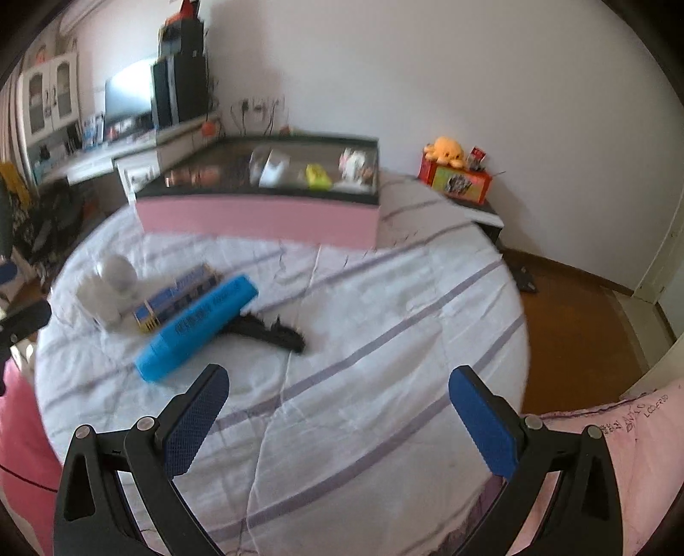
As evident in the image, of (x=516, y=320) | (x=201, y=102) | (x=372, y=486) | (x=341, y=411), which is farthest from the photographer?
(x=201, y=102)

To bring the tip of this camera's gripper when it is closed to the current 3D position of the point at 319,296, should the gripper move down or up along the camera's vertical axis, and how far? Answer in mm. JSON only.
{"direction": "up", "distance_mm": 34}

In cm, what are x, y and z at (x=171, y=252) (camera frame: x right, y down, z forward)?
(-17.0, -4.2, 23.2)

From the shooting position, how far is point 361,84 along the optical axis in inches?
37.65

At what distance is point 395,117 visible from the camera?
3.466 ft

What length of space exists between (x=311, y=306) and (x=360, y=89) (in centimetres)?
125.6

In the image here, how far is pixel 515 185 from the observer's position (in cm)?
116.5

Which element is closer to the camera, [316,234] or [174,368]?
[174,368]

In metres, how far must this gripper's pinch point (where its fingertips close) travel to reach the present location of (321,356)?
0.036

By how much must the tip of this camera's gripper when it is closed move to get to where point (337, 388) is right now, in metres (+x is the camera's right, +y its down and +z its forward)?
(0.000, 0.019, 0.018)

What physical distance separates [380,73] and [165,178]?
3.868ft

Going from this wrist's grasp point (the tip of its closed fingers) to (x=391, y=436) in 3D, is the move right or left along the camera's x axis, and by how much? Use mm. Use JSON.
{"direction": "right", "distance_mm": 29}

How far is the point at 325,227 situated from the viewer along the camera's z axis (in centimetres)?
23.4

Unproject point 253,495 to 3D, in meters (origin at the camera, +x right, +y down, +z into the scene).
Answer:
(-0.042, 0.101, 0.098)

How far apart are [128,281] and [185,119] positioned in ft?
3.859

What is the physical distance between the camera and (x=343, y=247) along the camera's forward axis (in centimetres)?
24.6

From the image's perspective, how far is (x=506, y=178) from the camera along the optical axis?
3.777 ft

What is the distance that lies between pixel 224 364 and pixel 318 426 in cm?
7.2

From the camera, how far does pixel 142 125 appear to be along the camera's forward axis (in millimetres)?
993

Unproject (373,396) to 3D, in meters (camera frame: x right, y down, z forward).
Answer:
(0.021, 0.060, 0.144)

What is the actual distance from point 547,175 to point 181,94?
196.9cm

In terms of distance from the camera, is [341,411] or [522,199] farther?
[522,199]

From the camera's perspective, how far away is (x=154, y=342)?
5.47 inches

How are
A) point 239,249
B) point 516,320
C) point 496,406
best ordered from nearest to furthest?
point 496,406
point 516,320
point 239,249

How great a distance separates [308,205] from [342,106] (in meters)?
1.171

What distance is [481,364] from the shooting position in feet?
0.524

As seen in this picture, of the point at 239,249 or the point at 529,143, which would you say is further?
the point at 529,143
